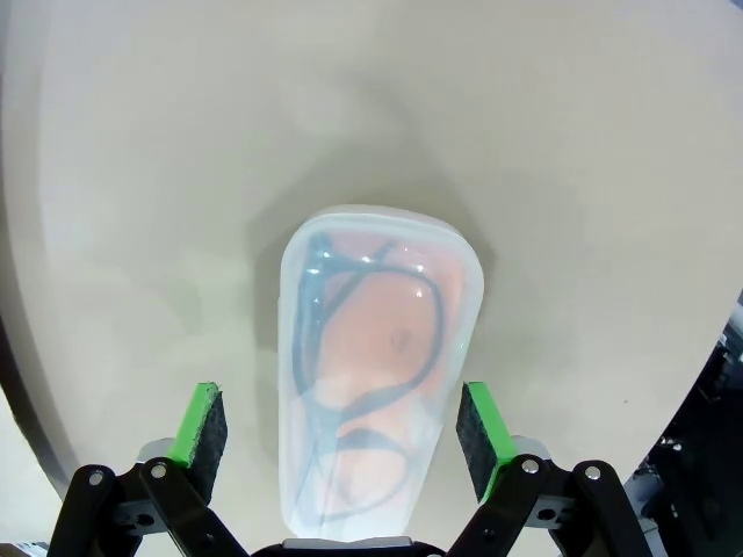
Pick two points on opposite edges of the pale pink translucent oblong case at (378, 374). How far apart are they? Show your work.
Real span ≈ 6.8 cm
Edges: (278, 368), (458, 379)
Span in the image = sqrt((458 - 278)^2 + (379 - 368)^2) = 180 px
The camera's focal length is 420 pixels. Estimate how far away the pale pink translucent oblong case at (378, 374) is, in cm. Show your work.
Distance = focal length * real span / span in the image = 420 * 6.8 / 180 = 15.9 cm
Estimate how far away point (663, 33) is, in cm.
9.8
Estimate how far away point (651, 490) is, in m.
1.43
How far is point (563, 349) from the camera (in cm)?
15.5
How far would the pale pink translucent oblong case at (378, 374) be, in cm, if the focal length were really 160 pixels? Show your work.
Distance = focal length * real span / span in the image = 160 * 6.8 / 180 = 6.0 cm
